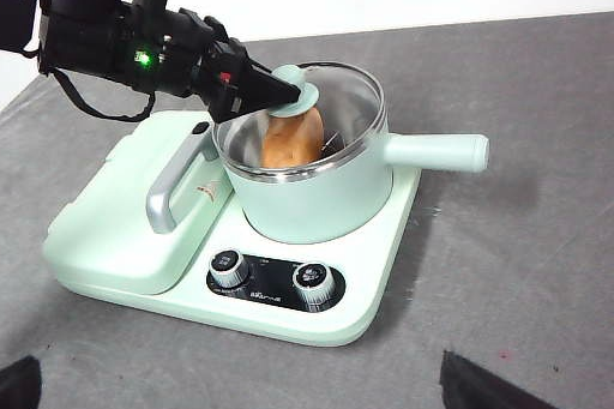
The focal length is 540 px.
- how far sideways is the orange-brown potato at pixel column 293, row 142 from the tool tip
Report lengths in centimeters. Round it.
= right by 5
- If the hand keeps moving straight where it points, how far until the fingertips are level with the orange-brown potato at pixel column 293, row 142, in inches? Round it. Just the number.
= 15
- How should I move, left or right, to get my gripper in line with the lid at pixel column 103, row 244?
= left
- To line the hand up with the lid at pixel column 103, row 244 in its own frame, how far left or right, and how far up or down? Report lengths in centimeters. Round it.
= left by 14; down by 13
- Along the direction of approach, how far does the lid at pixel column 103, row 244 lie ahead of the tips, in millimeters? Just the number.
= 404
